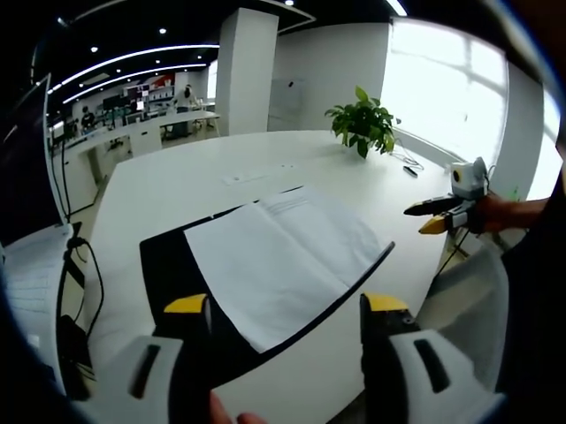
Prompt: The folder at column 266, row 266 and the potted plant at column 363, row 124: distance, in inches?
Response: 32.9

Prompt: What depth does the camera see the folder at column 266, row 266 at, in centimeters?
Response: 31.2

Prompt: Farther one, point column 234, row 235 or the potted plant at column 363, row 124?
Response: potted plant at column 363, row 124

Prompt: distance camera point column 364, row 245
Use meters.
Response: 0.361

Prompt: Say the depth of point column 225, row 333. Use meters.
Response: 0.208

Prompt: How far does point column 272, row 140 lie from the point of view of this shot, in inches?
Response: 39.7

